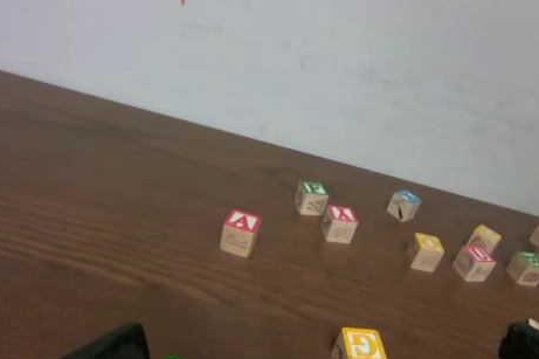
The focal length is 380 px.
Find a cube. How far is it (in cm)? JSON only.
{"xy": [359, 356], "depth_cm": 27.1}
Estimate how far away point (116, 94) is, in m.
0.578
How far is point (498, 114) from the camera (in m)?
0.590
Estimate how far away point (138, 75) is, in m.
0.564
